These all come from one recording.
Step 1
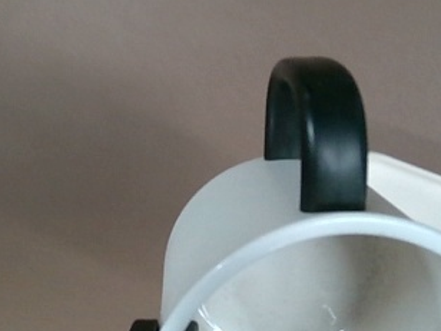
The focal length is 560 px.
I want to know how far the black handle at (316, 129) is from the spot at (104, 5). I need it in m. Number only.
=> 0.316
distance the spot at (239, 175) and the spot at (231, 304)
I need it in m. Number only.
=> 0.058
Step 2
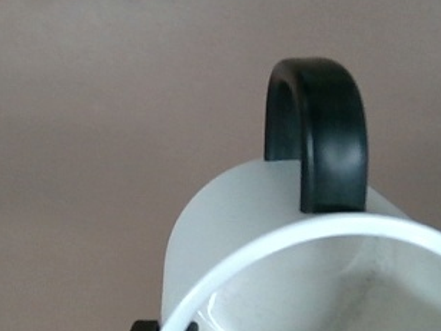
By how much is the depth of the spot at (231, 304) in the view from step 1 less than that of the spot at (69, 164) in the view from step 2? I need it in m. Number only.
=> 0.337
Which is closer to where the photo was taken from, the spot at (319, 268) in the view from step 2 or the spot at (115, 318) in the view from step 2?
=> spot at (319, 268) in the view from step 2
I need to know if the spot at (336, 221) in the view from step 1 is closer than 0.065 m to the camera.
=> No.
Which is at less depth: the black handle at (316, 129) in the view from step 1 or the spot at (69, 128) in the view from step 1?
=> black handle at (316, 129) in the view from step 1
